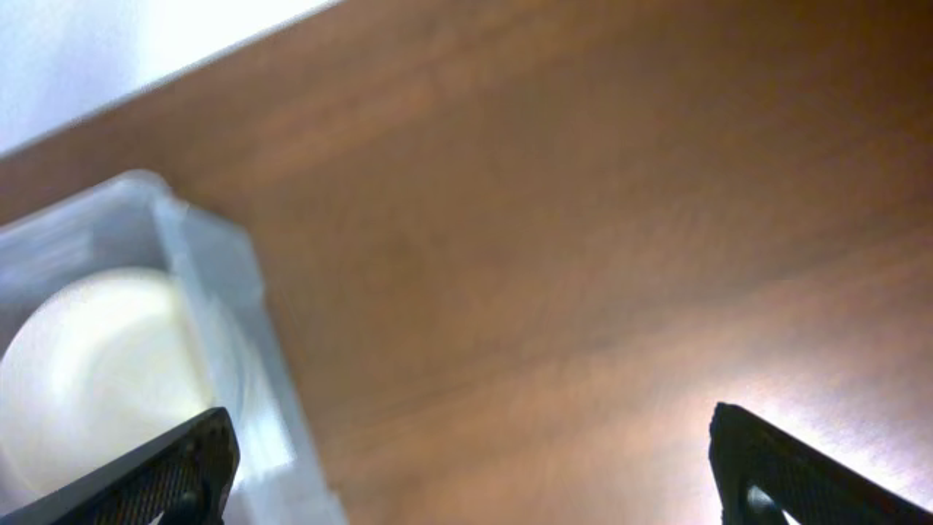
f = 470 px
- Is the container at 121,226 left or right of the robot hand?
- Left.
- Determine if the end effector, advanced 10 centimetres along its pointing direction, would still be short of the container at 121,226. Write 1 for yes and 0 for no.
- 1
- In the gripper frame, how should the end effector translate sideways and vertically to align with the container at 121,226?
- 29.3 centimetres left, 6.8 centimetres down.
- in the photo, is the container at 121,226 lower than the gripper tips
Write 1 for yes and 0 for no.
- 0.
